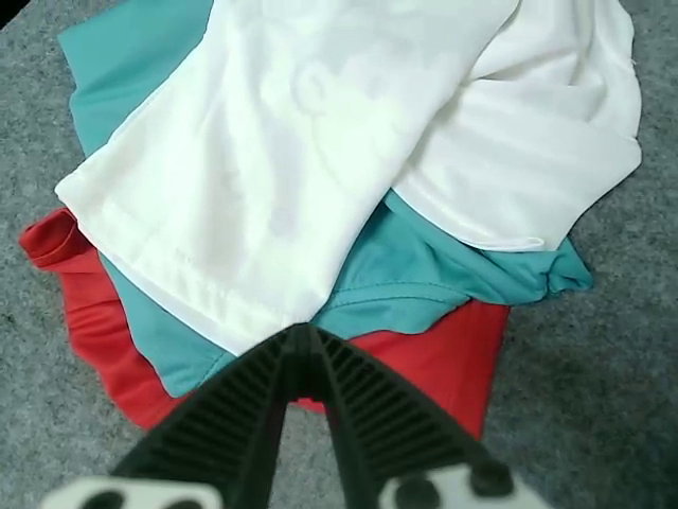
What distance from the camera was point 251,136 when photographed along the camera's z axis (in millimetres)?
239

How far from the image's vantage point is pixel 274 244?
0.235 meters

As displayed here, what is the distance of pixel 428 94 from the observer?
0.732 feet

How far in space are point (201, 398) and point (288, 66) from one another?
0.190 metres

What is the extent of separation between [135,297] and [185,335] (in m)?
0.029

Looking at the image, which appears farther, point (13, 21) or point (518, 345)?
point (13, 21)

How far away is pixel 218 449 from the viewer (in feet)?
0.279

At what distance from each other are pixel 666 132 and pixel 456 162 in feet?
0.398

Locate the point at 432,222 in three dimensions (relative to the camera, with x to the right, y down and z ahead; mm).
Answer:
(46, -16, 231)

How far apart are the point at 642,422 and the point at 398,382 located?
0.186 metres

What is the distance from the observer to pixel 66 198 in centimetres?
22.2

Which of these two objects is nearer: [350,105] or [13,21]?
[350,105]

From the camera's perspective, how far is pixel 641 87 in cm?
26.2

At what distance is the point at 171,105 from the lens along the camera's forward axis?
245 mm

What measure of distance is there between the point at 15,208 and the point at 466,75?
0.276 m

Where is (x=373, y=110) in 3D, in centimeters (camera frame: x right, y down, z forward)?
(1.7, -6.9, 22.8)

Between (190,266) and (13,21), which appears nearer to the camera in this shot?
(190,266)

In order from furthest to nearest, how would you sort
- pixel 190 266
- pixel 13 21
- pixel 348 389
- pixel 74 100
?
1. pixel 13 21
2. pixel 74 100
3. pixel 190 266
4. pixel 348 389

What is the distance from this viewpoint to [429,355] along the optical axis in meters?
0.241

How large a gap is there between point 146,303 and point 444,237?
0.143m

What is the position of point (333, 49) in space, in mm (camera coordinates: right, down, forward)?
(-2, -102, 238)

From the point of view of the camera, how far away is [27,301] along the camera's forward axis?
0.281 m

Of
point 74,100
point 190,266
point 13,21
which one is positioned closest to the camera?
point 190,266
